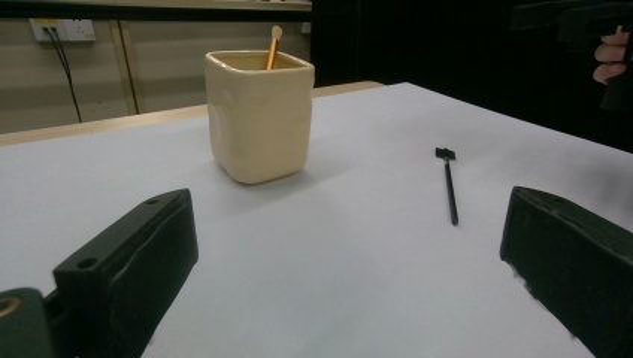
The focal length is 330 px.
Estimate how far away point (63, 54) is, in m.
1.13
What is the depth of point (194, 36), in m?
1.43
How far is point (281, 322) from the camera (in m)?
0.19
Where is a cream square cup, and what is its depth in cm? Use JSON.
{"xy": [257, 99], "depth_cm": 26.5}
